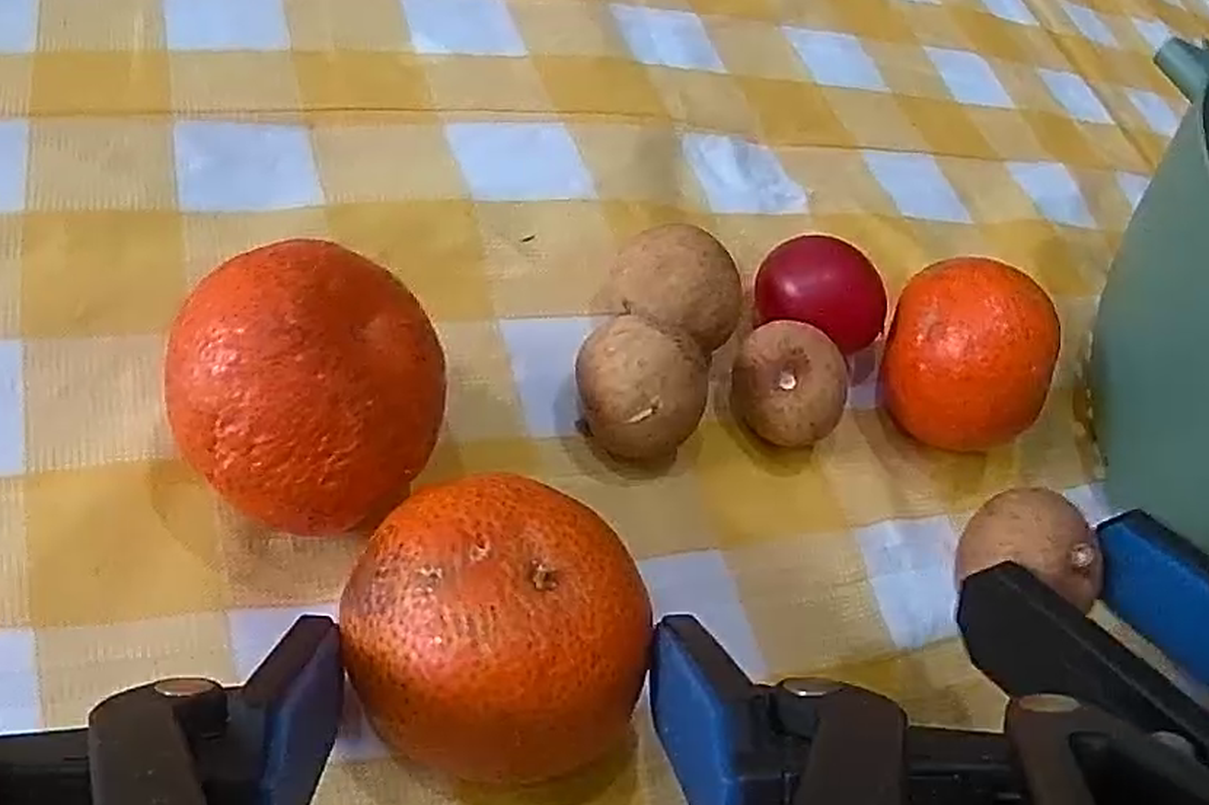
From the middle of the image, which direction, left or right, should a sideways sweep go so that it meets the orange located at (303, 367) on its way to the border?
Options: left | right
Answer: left
If the orange located at (303, 367) gets towed away from the middle of the image, which side goes first, left or right?
Options: right | left
Answer: left
